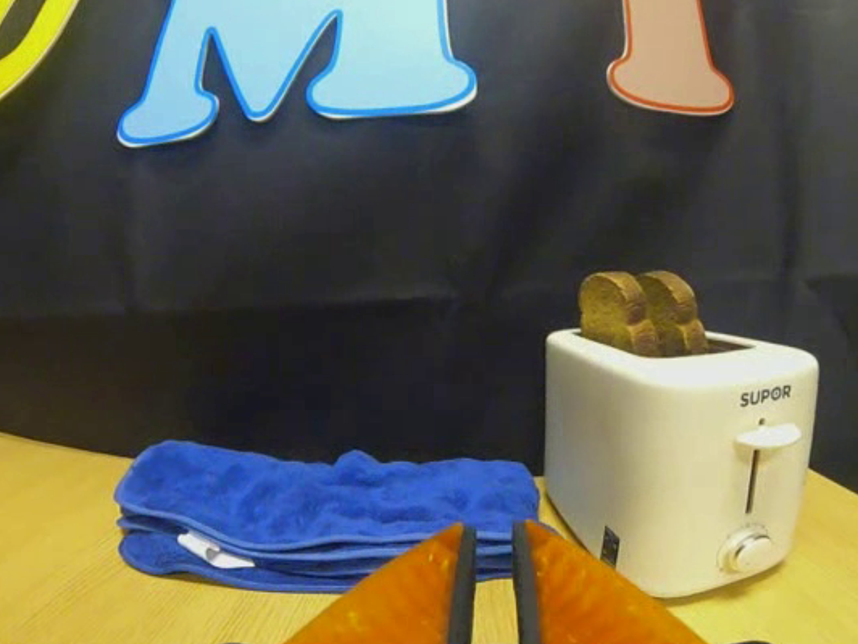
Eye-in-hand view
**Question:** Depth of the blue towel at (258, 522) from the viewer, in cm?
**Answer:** 30.4

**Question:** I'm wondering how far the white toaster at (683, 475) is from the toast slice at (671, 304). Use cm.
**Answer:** 13.6

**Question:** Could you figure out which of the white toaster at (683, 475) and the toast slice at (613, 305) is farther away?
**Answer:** toast slice

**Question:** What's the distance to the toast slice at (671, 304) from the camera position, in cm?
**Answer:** 32.6

